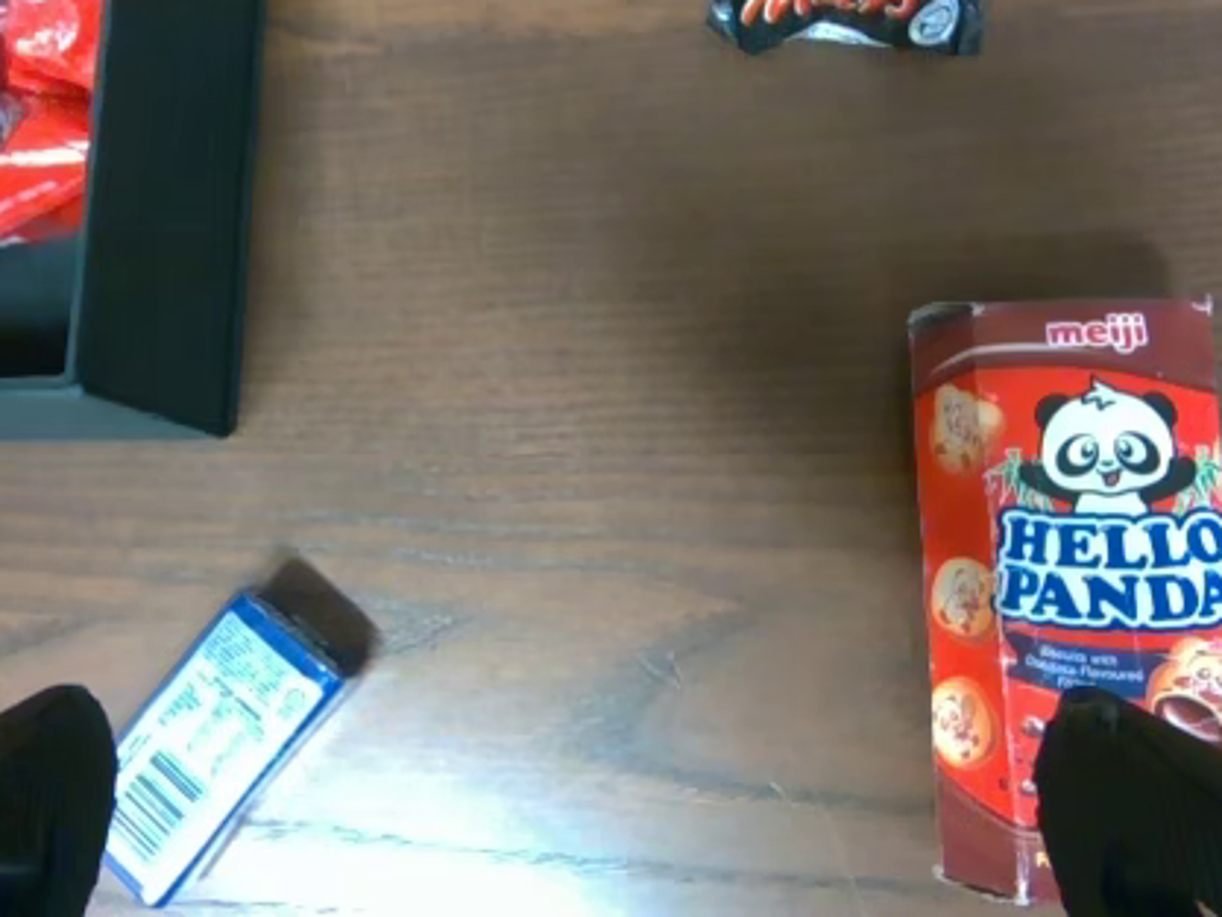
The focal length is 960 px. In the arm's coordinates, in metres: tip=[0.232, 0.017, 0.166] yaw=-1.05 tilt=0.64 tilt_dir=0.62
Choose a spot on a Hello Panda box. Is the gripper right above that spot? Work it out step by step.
Hello Panda box: at (1065, 388)
Spot straight below the gripper: (618, 668)
Gap right in the picture ≈ 0.110 m
Gap up in the picture ≈ 0.069 m
Picture right, in the arm's axes = (cos(yaw), sin(yaw)) = (cos(-1.05), sin(-1.05)) = (0.498, -0.867)
Picture up, in the arm's axes = (-sin(yaw), cos(yaw)) = (0.867, 0.498)
Move = gap right * picture right + gap up * picture up = 0.110 * (0.498, -0.867) + 0.069 * (0.867, 0.498) = (0.115, -0.061) m
Goal = tip + move = (0.232, 0.017) + (0.115, -0.061) = (0.347, -0.044) m
Length of the move = sqrt(0.115^2 + (-0.061)^2) = 0.130 m
Lined up (within 0.02 m)? 0.130 >= 0.02, so no
